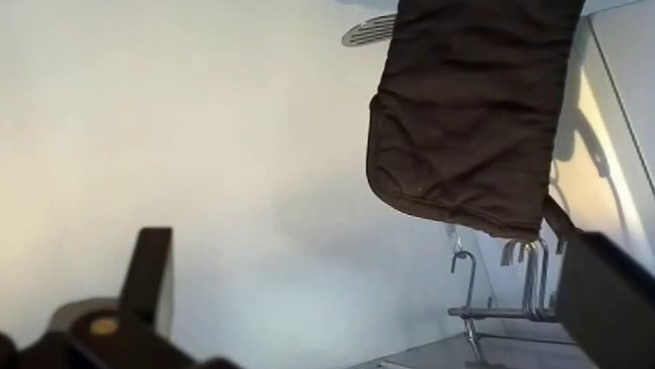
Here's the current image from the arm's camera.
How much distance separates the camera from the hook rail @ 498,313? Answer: 776 mm
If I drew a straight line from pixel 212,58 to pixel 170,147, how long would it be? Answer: 127 mm
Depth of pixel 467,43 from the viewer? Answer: 570 mm
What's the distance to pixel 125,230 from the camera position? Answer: 880 mm
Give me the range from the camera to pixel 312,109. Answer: 926 mm
